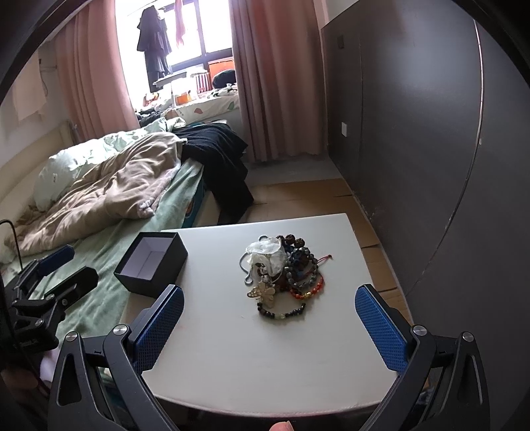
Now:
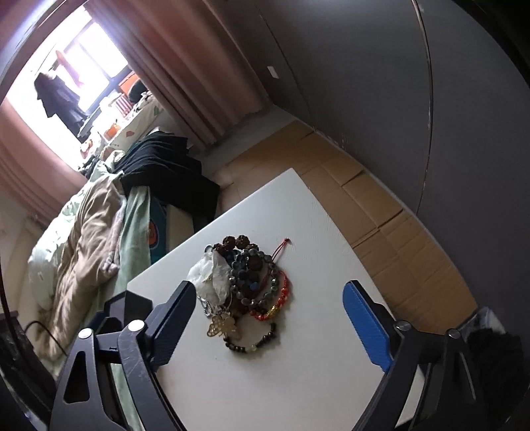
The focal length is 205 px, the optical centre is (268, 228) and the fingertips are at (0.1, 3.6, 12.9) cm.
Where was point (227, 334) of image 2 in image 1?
[263, 300]
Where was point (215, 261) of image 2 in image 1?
[280, 246]
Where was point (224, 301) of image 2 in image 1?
[275, 274]
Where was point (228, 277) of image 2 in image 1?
[285, 260]
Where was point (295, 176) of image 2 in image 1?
[348, 220]
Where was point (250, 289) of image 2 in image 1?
[297, 275]
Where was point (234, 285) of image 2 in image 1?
[287, 266]
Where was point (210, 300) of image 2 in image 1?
[265, 269]
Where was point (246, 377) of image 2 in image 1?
[267, 338]
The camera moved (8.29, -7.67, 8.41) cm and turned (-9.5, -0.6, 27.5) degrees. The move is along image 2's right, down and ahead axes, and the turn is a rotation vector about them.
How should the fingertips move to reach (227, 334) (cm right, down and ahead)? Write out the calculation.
In image 1: (263, 300)
Lens distortion: too large to triangulate
Estimated depth ≈ 21.7 cm
Right of the camera ≈ -4.9 cm
Down from the camera ≈ 12.6 cm
From the fingertips = (right, down, depth) - fingertips = (-4.9, 12.6, 21.7) - (0.1, 3.6, 12.9) = (-5.0, 9.0, 8.8) cm
Between the fingers? no
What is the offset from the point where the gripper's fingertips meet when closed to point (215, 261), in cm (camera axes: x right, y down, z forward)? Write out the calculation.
In image 1: (280, 246)
Lens distortion: small
Without the rotation = (280, 246) rotated by (9.5, 0.6, -27.5) degrees = (281, 205)
Parallax in x = 281 - 215 = 66 px
Pixels from centre = 281 - 268 = 13 px
Depth = (focal length * move right - pixels from centre * move ahead) / parallax = (205 * 8.29 - 13 * 8.41) / 66 = (1699.45 - 109.33) / 66 = 1590.12 / 66 = 24.1 cm
Right of the camera ≈ -6.4 cm
Down from the camera ≈ 4.1 cm
From the fingertips = (right, down, depth) - fingertips = (-6.4, 4.1, 24.1) - (0.1, 3.6, 12.9) = (-6.5, 0.5, 11.2) cm
Between the fingers? no
